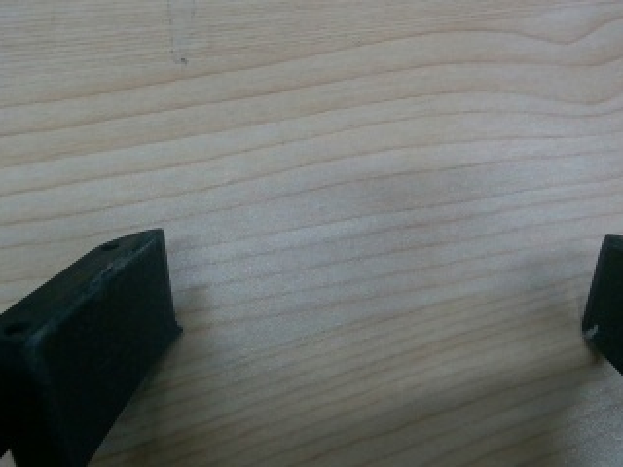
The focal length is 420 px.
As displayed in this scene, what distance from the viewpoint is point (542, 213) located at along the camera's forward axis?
10.4cm

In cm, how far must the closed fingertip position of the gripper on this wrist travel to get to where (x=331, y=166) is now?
2.8

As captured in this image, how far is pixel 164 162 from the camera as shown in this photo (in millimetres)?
116

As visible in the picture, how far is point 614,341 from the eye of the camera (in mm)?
74

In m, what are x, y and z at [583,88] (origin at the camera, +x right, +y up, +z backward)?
(0.081, 0.043, -0.120)

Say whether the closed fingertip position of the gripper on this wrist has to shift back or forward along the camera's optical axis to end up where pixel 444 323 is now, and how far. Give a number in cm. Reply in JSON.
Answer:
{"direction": "back", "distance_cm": 1.9}

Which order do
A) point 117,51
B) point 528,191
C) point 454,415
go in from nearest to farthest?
point 454,415 → point 528,191 → point 117,51

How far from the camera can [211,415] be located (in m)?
0.09

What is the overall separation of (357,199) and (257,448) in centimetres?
6.1

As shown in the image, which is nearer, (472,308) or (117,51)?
(472,308)

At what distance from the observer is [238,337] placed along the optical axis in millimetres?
95

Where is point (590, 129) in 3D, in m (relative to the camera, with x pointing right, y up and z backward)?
(0.079, 0.030, -0.114)

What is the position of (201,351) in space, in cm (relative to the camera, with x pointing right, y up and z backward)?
(-2.4, -2.6, -9.4)

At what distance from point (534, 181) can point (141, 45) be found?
0.12 metres

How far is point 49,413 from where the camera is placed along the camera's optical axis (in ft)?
0.19

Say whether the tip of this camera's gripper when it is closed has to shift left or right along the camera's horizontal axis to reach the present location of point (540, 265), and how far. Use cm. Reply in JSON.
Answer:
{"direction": "right", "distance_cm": 3.8}

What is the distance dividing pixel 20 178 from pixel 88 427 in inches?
3.19

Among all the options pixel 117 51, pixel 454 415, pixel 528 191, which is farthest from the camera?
pixel 117 51

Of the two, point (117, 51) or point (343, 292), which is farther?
point (117, 51)

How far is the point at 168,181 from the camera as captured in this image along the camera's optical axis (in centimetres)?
11.3

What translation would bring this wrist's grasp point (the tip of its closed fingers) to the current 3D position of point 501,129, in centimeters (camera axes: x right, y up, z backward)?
(3.6, 3.7, -0.2)

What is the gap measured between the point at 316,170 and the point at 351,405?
5.9 centimetres

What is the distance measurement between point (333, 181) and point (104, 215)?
0.06 meters

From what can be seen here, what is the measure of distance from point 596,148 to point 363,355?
0.09 meters

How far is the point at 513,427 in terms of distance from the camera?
3.29 inches

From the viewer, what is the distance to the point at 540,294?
0.10m
